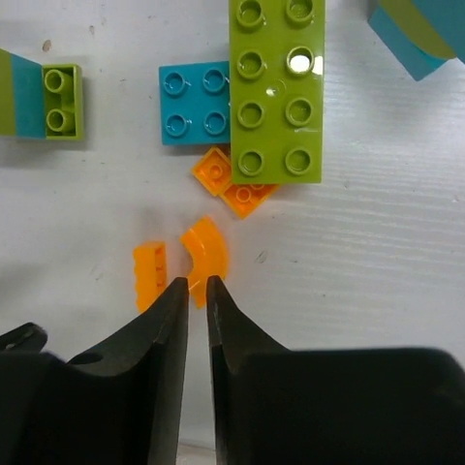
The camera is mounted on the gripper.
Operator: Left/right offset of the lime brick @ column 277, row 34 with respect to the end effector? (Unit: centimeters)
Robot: 2.7 right
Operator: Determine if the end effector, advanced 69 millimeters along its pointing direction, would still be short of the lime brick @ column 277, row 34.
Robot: No
